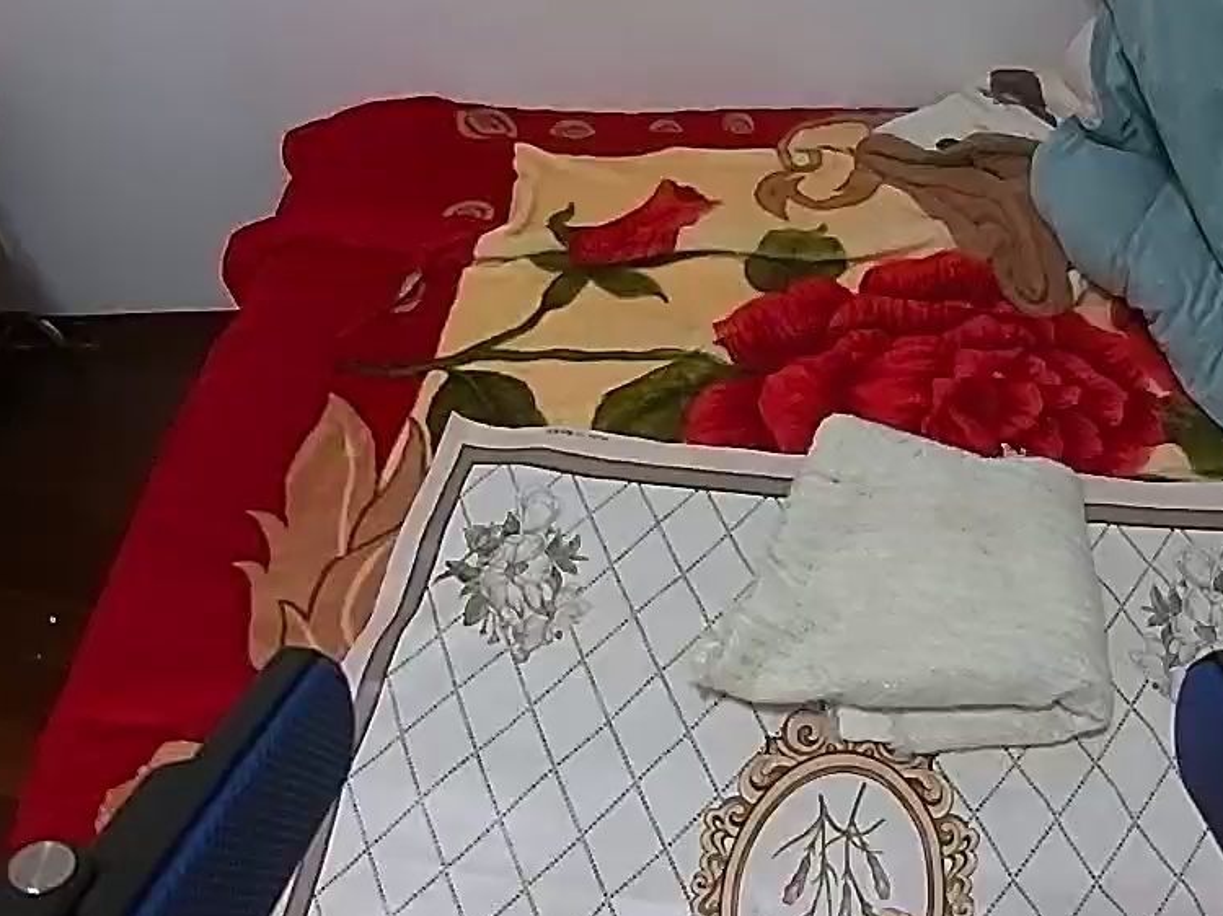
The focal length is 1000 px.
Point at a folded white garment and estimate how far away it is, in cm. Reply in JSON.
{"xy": [917, 595], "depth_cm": 78.7}
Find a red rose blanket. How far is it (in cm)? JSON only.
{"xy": [917, 383], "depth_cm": 97.0}
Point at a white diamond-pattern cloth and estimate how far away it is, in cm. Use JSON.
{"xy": [591, 889], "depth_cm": 62.1}
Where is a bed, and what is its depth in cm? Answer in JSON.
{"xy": [183, 530], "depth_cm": 83.2}
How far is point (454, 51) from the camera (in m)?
1.288
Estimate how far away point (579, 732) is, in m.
0.713
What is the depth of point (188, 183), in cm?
143.6
